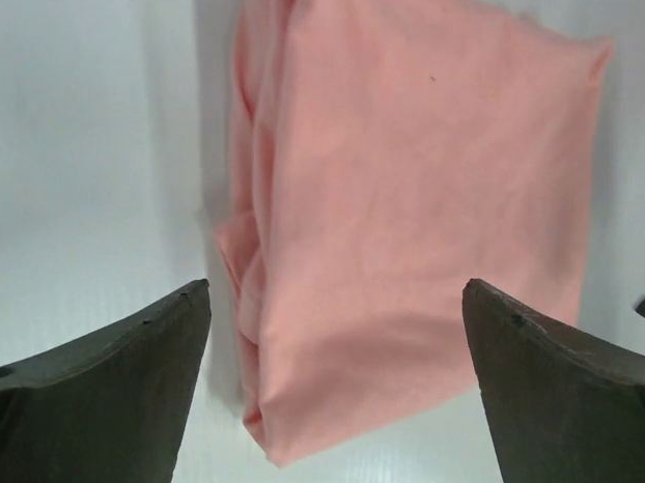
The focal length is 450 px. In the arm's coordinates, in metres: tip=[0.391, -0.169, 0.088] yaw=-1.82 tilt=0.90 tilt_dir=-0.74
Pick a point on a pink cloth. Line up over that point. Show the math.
Pink cloth: pixel (415, 100)
Spot straight below the gripper: (273, 266)
Error right in the picture ≈ 0.080 m
Error up in the picture ≈ 0.079 m
Picture right, in the arm's axes = (cos(yaw), sin(yaw)) = (cos(-1.82), sin(-1.82)) = (-0.247, -0.969)
Picture up, in the arm's axes = (-sin(yaw), cos(yaw)) = (0.969, -0.247)
Move = error right × picture right + error up × picture up = 0.080 × (-0.247, -0.969) + 0.079 × (0.969, -0.247) = (0.057, -0.097) m
Target = tip + move = (0.391, -0.169) + (0.057, -0.097) = (0.448, -0.266) m
Length of the move = √(0.057² + (-0.097)²) = 0.113 m
Lined up before moving (within 0.02 m)? 0.113 ≥ 0.02, so no
